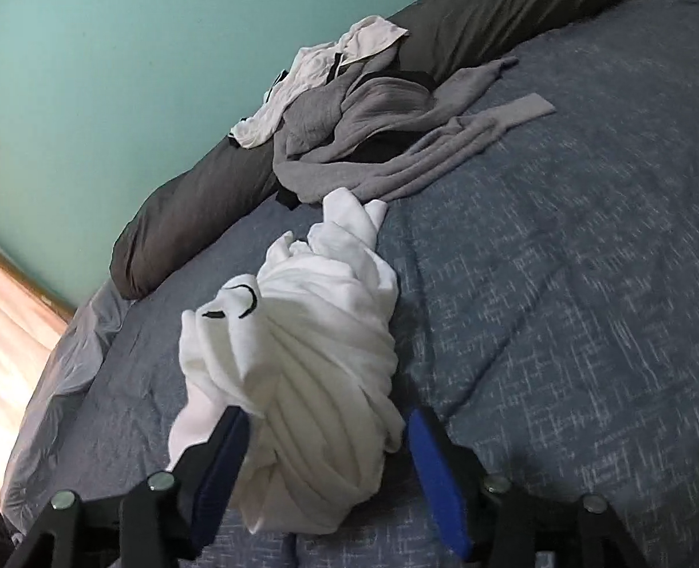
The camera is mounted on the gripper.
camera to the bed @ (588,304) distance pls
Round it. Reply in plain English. The bed @ (588,304) sits about 7 inches away.
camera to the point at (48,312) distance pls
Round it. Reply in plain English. The point at (48,312) sits about 56 inches away.
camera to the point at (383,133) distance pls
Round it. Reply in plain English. The point at (383,133) sits about 19 inches away.
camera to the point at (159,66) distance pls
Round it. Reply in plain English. The point at (159,66) sits about 33 inches away.
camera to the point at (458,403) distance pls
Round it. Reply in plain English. The point at (458,403) sits about 7 inches away.
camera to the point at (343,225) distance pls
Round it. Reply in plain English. The point at (343,225) sits about 15 inches away.
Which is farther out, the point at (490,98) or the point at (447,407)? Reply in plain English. It would be the point at (490,98).
